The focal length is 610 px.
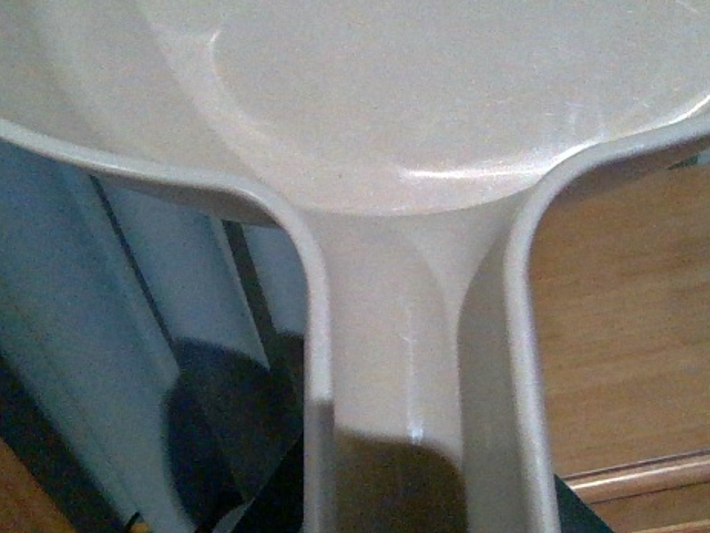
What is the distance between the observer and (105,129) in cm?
16.0

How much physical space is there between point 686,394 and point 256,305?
1.685ft

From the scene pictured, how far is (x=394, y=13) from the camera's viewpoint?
162mm

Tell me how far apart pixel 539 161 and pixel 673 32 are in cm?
4.5

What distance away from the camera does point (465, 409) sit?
8.7 cm

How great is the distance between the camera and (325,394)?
0.073 meters

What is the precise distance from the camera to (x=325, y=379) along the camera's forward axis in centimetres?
7.4

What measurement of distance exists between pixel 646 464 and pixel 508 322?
40.4 cm

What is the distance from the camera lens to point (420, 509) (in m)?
0.082

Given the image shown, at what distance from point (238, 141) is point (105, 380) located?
2.386ft

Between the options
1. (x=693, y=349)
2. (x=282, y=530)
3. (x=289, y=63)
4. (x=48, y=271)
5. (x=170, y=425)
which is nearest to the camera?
(x=282, y=530)

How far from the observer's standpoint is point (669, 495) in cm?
42.3

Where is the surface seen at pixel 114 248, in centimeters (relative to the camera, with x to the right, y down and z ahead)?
(-29.8, -2.1, 75.7)

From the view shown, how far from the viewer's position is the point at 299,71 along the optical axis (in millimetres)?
164

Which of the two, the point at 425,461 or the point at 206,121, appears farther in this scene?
the point at 206,121

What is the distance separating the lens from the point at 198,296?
740mm

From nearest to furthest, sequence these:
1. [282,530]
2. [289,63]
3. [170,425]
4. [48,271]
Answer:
[282,530] → [289,63] → [48,271] → [170,425]

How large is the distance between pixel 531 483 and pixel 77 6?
0.171 m

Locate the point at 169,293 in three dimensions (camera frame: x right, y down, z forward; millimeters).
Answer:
(-224, 33, 736)

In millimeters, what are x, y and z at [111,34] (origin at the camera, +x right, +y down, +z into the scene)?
(-67, -64, 170)

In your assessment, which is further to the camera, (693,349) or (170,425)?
(170,425)

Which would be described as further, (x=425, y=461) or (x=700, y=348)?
(x=700, y=348)
